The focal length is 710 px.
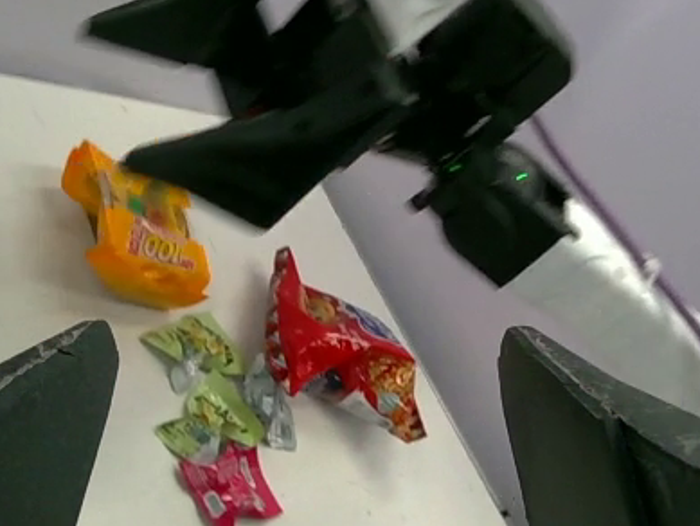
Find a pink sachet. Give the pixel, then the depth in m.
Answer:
[225, 481], 0.652 m

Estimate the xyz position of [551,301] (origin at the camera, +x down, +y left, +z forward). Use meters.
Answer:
(0.024, -0.124, 0.438)

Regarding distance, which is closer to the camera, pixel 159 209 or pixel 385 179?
pixel 159 209

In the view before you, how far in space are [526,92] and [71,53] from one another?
621mm

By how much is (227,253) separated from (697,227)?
1.813ft

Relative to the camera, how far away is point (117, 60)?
2.816ft

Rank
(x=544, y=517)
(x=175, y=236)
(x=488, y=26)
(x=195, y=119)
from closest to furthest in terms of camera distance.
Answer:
(x=544, y=517)
(x=488, y=26)
(x=175, y=236)
(x=195, y=119)

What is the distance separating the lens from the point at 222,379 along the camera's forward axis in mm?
727

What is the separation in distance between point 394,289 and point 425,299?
2.19 inches

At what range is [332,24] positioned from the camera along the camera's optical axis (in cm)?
36.2

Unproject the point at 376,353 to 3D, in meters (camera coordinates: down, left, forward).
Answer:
(0.101, -0.030, 0.788)

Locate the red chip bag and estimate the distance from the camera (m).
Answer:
[339, 346], 0.751 m

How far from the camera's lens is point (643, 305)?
431 mm

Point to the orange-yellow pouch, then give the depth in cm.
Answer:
(135, 240), 65.4 cm

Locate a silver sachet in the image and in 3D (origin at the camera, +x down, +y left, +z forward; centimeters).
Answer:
(272, 411), at (15.1, 7.9, 71.9)

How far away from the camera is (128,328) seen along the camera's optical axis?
2.302ft

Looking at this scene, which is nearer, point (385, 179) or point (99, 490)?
point (99, 490)

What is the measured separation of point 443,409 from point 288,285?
1.048 feet

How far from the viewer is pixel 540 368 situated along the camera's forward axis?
12.0 centimetres

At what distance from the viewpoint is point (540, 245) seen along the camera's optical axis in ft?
1.37

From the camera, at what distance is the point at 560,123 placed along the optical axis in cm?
92.4
